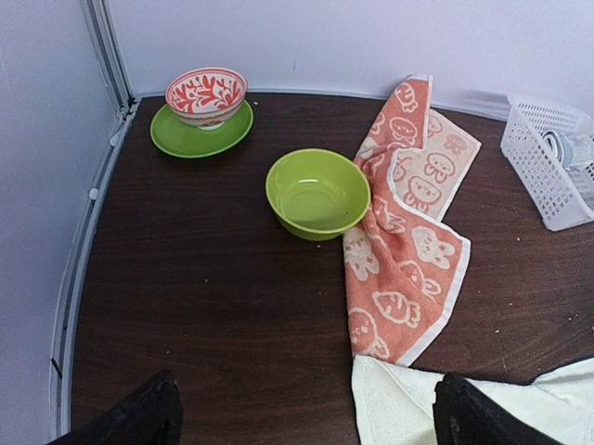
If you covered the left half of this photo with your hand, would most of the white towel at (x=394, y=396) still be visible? Yes.
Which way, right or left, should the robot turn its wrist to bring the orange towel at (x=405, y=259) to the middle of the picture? Right.
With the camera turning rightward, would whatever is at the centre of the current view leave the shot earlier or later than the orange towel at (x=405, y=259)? Earlier.
